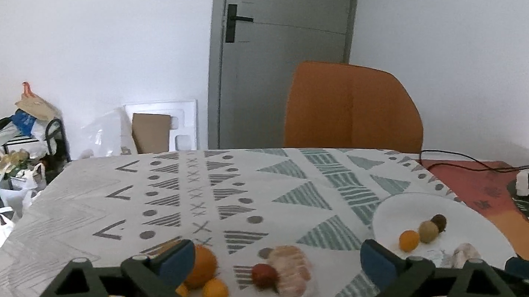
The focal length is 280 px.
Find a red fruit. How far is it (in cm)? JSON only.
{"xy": [265, 275], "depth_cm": 23.8}
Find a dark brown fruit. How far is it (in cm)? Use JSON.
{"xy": [438, 223], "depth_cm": 31.7}
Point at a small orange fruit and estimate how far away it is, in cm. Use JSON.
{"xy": [409, 240], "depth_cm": 28.3}
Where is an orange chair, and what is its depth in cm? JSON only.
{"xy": [352, 108], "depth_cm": 80.9}
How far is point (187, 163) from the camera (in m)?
0.440
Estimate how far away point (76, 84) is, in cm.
127.9
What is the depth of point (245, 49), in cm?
148.3
